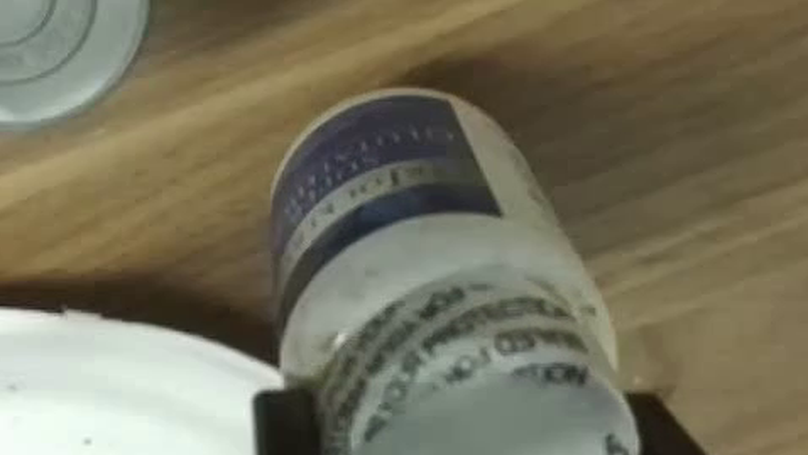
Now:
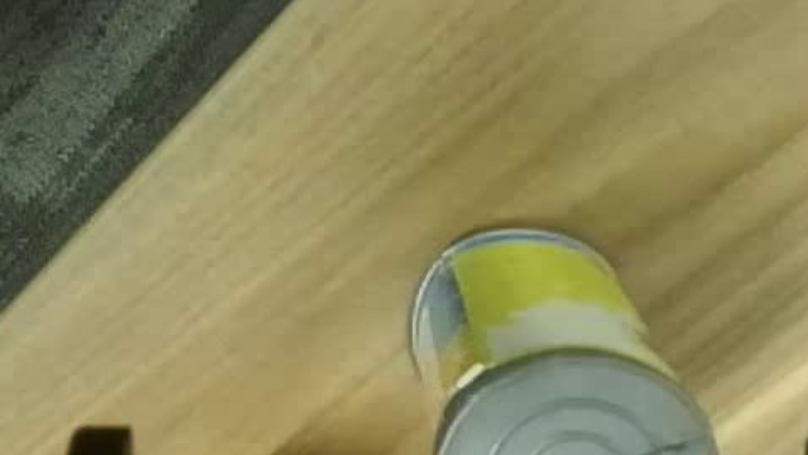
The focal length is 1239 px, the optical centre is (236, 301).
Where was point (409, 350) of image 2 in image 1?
out of view
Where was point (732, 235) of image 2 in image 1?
out of view
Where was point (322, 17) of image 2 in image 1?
out of view
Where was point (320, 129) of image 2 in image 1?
out of view
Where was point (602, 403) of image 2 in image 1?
out of view
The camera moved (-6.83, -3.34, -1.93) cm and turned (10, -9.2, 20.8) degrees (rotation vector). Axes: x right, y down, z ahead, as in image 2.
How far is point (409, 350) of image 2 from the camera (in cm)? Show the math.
Same point in image 1: out of view, so can't triangulate
Estimated depth ~ 26.3 cm
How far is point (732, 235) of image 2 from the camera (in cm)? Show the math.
Same point in image 1: out of view, so can't triangulate
Estimated depth ~ 24.7 cm
